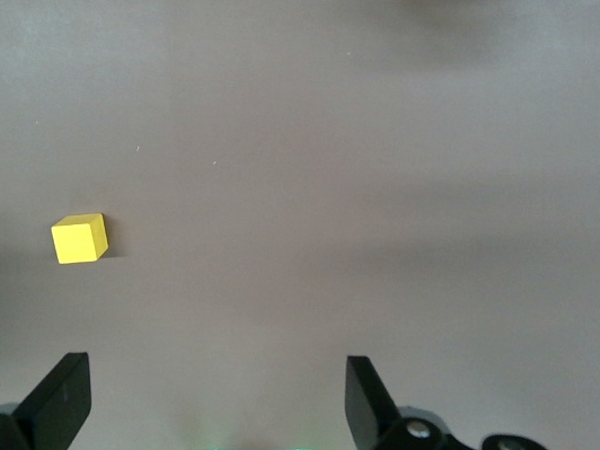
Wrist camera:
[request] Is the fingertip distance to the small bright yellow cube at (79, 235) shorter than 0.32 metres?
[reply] no
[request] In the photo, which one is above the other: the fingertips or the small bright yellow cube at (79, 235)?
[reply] the small bright yellow cube at (79, 235)
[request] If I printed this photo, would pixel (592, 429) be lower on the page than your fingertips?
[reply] yes
